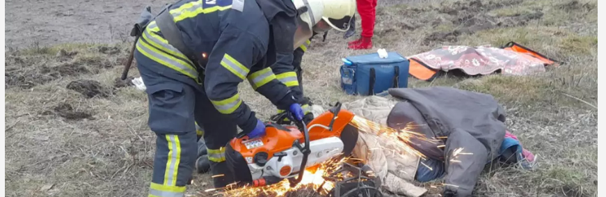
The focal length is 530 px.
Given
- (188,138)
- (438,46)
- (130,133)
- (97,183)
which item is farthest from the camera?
(438,46)

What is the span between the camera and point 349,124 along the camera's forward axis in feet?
10.8

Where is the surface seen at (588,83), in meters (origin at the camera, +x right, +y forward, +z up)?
(2.82, 5.25, 0.15)

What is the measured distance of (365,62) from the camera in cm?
539

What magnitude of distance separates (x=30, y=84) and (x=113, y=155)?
227 centimetres

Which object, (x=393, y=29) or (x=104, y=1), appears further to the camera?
(x=104, y=1)

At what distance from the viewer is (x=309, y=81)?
602 cm

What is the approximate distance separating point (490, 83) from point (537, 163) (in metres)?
1.78

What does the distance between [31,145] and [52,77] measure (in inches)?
74.8

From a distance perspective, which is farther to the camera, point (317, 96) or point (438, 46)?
point (438, 46)

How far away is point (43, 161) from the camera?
404 cm

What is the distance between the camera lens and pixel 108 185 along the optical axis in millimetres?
3668

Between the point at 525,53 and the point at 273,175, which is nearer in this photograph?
the point at 273,175

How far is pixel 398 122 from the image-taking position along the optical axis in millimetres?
3799

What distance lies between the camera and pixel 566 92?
5039 mm

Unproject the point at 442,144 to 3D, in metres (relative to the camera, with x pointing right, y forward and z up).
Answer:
(0.95, 3.62, -0.31)

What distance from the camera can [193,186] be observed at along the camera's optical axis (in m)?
3.72

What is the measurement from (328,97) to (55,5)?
7.88 m

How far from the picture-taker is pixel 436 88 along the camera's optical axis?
418 cm

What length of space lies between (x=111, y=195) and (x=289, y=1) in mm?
1833

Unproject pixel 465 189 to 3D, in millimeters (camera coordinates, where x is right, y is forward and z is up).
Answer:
(1000, 3270, -562)

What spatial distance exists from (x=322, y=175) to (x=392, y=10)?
295 inches

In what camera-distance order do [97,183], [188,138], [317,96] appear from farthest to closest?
[317,96] > [97,183] > [188,138]
